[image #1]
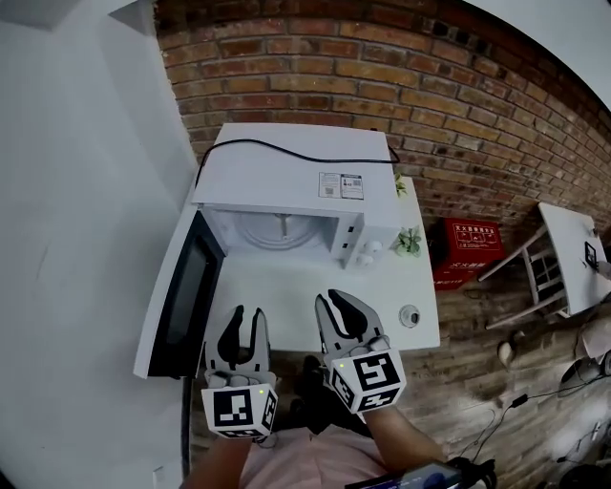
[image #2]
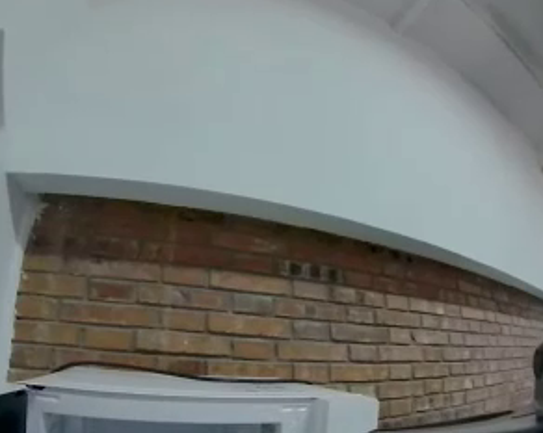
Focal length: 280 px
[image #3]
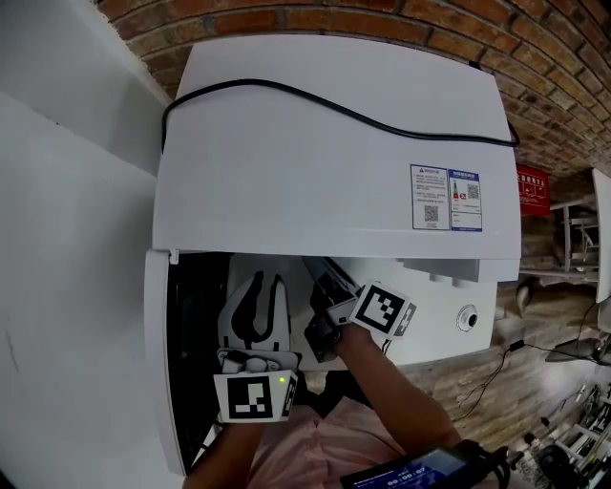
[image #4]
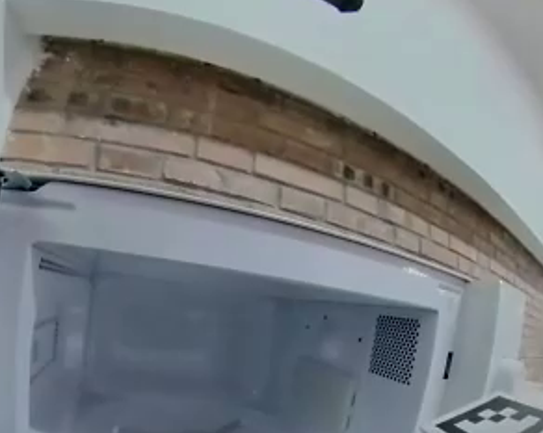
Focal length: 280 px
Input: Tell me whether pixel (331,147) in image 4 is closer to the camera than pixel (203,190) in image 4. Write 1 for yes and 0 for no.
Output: 0
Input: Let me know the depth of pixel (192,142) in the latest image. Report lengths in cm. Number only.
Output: 54.8
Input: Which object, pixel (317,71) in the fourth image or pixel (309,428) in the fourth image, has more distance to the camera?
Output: pixel (317,71) in the fourth image
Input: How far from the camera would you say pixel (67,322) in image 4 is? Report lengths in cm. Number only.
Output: 25.3
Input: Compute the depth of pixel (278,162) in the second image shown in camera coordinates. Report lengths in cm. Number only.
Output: 73.3
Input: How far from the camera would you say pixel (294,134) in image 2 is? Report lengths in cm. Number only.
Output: 79.8
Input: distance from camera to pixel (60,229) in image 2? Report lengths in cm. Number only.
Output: 58.0
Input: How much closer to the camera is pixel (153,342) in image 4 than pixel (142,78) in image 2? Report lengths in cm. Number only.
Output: 33.6
